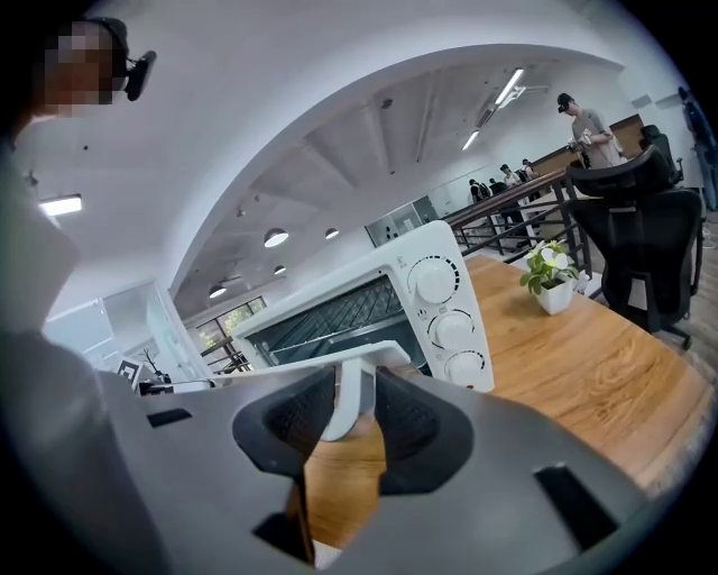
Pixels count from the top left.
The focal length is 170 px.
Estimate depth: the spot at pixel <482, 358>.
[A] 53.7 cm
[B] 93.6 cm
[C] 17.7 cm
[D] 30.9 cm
C
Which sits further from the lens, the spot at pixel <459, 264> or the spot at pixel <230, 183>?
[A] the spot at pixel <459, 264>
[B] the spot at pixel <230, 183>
B
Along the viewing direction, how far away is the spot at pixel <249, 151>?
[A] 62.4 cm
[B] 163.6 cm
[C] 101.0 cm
C
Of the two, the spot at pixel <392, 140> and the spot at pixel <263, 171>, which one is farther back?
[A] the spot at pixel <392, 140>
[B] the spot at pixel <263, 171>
A
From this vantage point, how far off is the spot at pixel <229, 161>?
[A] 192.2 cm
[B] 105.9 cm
B
